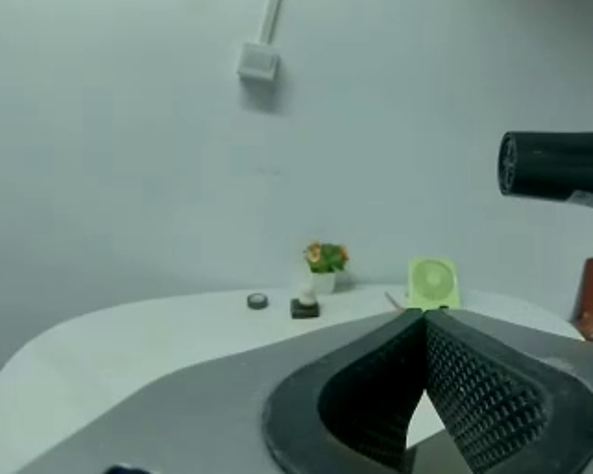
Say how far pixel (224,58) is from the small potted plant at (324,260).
approx 0.569 m
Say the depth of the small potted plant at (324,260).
The depth is 0.739 m.
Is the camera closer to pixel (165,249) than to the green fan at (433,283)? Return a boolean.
false
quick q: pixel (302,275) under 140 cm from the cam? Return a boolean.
true
